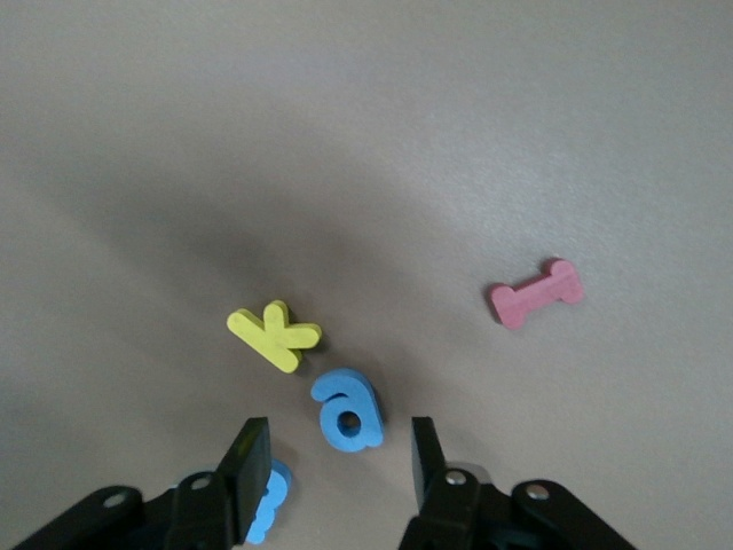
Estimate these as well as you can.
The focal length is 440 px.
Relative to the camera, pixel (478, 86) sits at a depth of 16.1 centimeters.
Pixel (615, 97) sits 15.7 centimeters from the camera.
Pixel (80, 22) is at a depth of 16.9 centimeters.
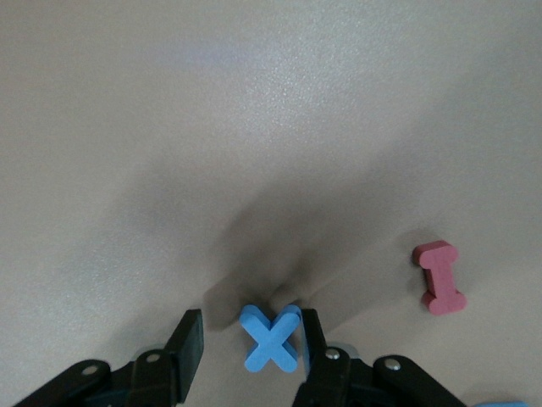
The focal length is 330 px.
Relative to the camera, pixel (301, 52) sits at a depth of 13.6 centimeters.
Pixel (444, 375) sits 16.1 centimeters from the camera.
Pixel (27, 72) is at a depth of 14.0 centimeters.
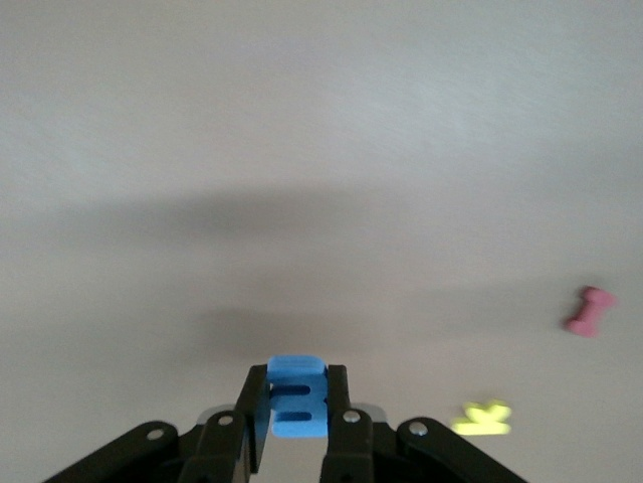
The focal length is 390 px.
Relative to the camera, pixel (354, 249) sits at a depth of 24.8 centimeters.
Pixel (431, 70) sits 22.3 centimeters from the camera.
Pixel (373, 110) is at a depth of 22.9 centimeters.
